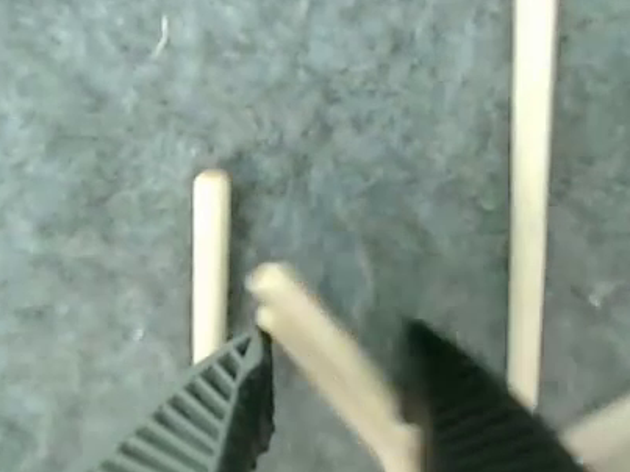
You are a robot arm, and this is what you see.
i need the depth for the point at 280,464
Close to 15.0 centimeters.

From the point at 444,221, how far is the point at 3,63?
Around 7.7 centimeters.

what depth is the point at 227,197 at
Approximately 12.3 centimeters.

